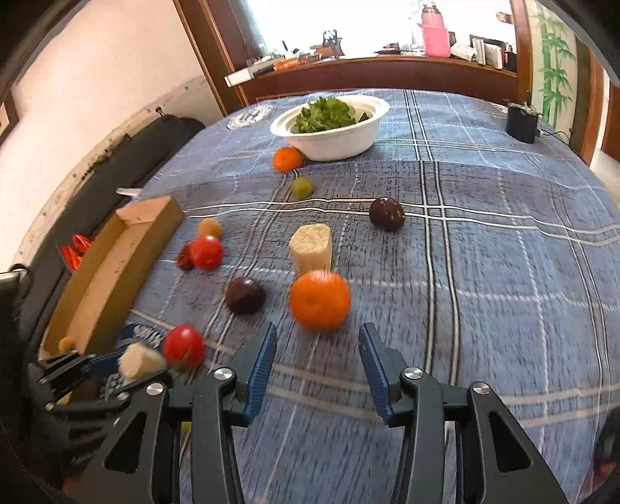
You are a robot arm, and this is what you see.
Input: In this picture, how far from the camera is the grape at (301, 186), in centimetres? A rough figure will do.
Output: I'd estimate 23 cm.
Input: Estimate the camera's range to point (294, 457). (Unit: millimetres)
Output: I'd estimate 101 mm.
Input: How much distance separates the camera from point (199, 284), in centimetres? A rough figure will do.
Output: That's 20 cm.
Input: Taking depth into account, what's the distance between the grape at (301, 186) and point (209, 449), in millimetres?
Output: approx 225 mm
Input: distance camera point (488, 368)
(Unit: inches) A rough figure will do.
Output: The camera is 4 in from point (488, 368).
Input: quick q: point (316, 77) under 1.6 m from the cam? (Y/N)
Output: Y.
